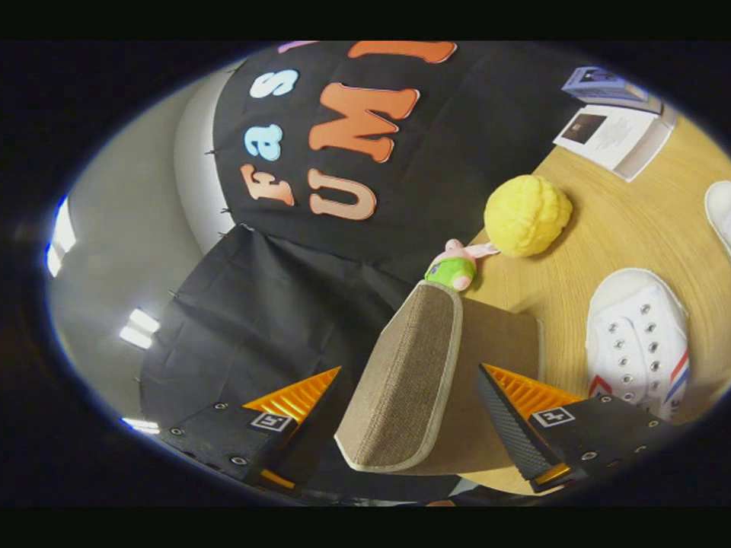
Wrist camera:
### Find the distance between the yellow brain-shaped toy at <527, 215> and the camera. [cm]
27.2 centimeters.

### I want the depth gap: how far behind the spot at pixel <528, 409> is the spot at pixel <598, 208> (cm)?
13.3 centimeters.

### Out of the spot at pixel <541, 182> and the spot at pixel <234, 258>, which one is the farther away?
The spot at pixel <234, 258>.

### Camera distance of the spot at pixel <317, 273> (cm)?
121.5 centimeters.

### The spot at pixel <604, 232> or the spot at pixel <383, 192>, farther from camera?
The spot at pixel <383, 192>.

